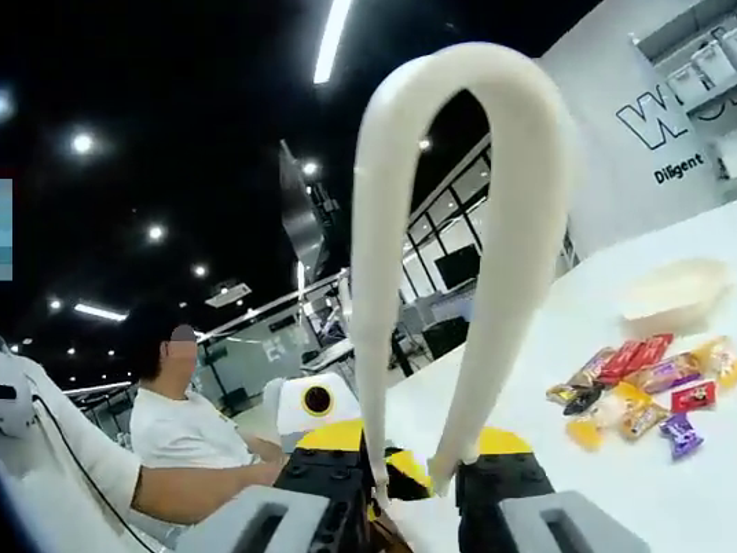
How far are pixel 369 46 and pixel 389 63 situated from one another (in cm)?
33.5

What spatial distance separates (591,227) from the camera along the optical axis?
2.089 metres

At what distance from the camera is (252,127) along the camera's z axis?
2347mm

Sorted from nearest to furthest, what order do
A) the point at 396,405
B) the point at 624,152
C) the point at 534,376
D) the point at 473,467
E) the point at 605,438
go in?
1. the point at 473,467
2. the point at 605,438
3. the point at 534,376
4. the point at 396,405
5. the point at 624,152

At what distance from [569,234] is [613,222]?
493mm

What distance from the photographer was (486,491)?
0.055 metres

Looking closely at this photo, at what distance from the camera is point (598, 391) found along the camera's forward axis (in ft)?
0.696

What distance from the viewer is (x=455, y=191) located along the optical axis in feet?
14.075

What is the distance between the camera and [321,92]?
229.6 centimetres

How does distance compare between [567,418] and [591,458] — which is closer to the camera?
[591,458]

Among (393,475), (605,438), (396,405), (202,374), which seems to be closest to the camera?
(393,475)

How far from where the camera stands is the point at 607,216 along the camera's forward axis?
1.920 metres

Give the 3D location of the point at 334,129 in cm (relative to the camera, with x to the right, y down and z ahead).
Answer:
(-40.6, -158.7, 286.4)

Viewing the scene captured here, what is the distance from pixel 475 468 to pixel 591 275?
0.895 m

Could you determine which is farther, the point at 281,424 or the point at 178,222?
the point at 178,222

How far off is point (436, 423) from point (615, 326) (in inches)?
12.65

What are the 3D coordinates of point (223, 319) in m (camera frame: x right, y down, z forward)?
(-2.935, 0.816, 5.268)

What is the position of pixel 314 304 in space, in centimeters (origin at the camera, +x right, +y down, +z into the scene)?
(-94.5, 47.9, 495.7)

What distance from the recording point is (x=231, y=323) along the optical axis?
5.122m

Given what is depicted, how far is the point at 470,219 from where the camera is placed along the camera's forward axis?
420.9 centimetres

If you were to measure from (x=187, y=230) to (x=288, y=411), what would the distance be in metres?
3.801

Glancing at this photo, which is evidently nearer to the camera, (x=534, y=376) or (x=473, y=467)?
(x=473, y=467)

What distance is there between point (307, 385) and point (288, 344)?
16.570 ft
